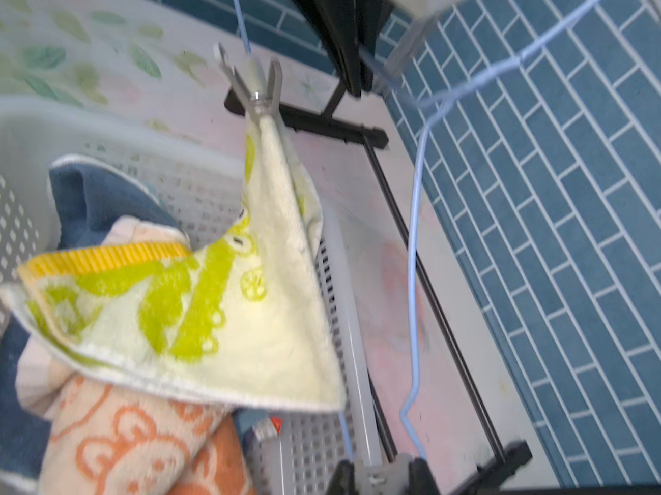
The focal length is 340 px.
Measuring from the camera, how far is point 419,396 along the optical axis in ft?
1.440

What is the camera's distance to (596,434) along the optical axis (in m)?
0.477

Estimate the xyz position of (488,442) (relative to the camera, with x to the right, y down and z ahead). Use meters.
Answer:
(0.237, 0.273, 0.463)

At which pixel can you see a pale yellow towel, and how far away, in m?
(251,300), 0.270 m

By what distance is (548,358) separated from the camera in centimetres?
54.5

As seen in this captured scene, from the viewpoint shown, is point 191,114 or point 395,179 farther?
point 395,179

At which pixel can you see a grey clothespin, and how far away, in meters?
(379, 491), 0.074 meters

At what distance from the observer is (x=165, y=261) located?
0.286 meters

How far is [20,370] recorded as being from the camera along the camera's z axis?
22.4cm

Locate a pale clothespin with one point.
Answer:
(252, 87)

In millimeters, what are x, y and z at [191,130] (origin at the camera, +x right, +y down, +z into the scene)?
(-172, -136, 477)

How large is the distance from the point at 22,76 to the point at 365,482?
49.1 cm

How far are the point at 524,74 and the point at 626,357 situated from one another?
0.479m

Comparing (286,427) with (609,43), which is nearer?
(286,427)

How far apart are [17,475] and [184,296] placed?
0.464ft

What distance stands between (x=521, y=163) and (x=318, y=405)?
1.906 feet

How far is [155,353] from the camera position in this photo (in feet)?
0.734

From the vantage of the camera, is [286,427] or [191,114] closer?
[286,427]

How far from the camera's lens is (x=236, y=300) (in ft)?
0.884

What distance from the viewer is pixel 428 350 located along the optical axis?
1.631 feet
